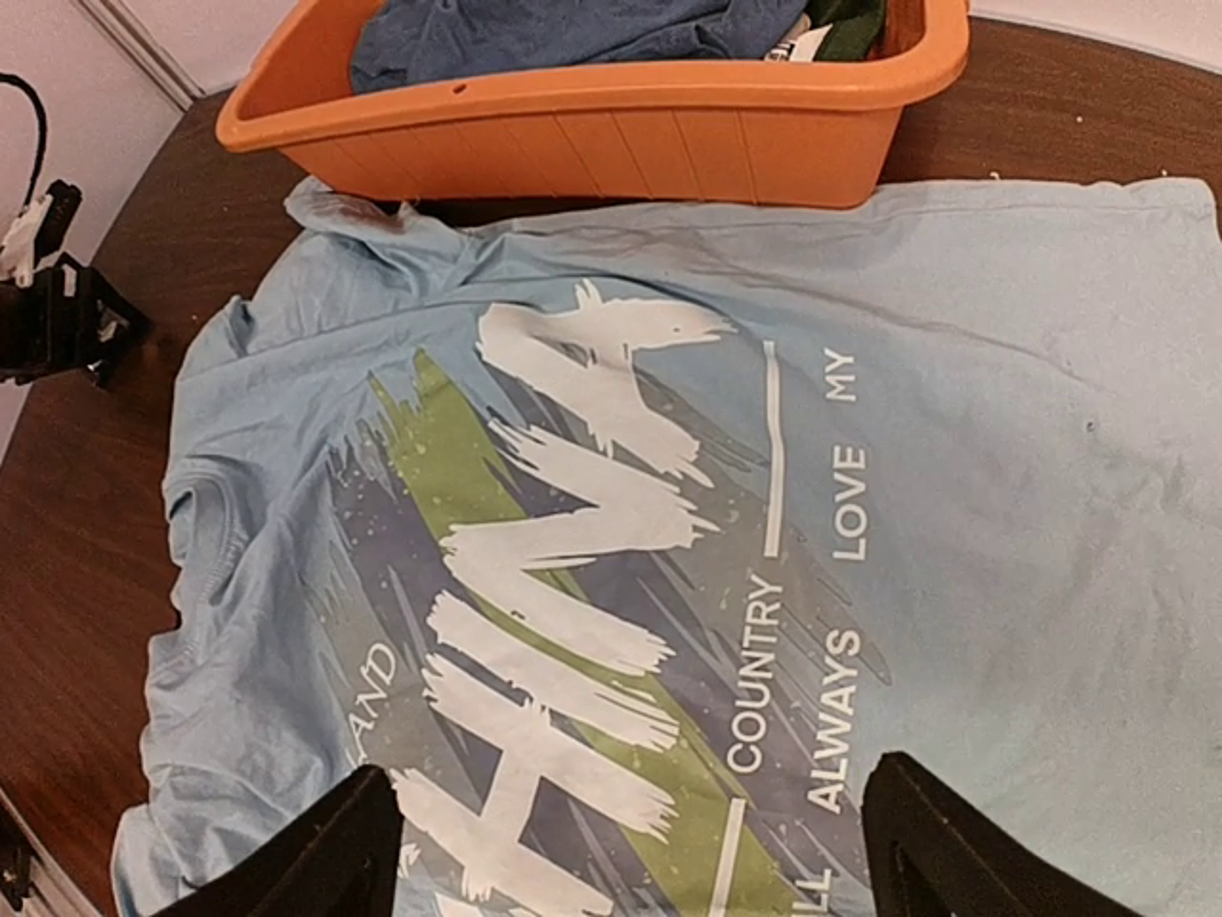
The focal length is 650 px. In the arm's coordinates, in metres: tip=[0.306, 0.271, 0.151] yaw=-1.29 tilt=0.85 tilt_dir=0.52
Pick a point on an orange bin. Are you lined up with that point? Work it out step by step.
Orange bin: pixel (753, 132)
Where the gripper would land if lowered straight down: (731, 749)
Offset right in the picture ~ 0.036 m
Offset up in the picture ~ 0.221 m
Picture right, in the arm's axes = (cos(yaw), sin(yaw)) = (cos(-1.29), sin(-1.29)) = (0.277, -0.961)
Picture up, in the arm's axes = (-sin(yaw), cos(yaw)) = (0.961, 0.277)
Move = offset right * picture right + offset up * picture up = 0.036 * (0.277, -0.961) + 0.221 * (0.961, 0.277) = (0.222, 0.027) m
Target = tip + move = (0.306, 0.271) + (0.222, 0.027) = (0.528, 0.298) m
Length of the move = sqrt(0.222**2 + 0.027**2) = 0.224 m
Lined up (within 0.02 m)? 0.224 >= 0.02, so no
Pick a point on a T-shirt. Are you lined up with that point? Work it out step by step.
T-shirt: pixel (613, 524)
Where the gripper would land if lowered straight down: (731, 749)
Offset right in the picture ~ -0.042 m
Offset up in the picture ~ 0.089 m
Picture right, in the arm's axes = (cos(yaw), sin(yaw)) = (cos(-1.29), sin(-1.29)) = (0.277, -0.961)
Picture up, in the arm's axes = (-sin(yaw), cos(yaw)) = (0.961, 0.277)
Move = offset right * picture right + offset up * picture up = -0.042 * (0.277, -0.961) + 0.089 * (0.961, 0.277) = (0.074, 0.065) m
Target = tip + move = (0.306, 0.271) + (0.074, 0.065) = (0.380, 0.336) m
Length of the move = sqrt(0.074**2 + 0.065**2) = 0.098 m
Lined up (within 0.02 m)? 0.098 >= 0.02, so no
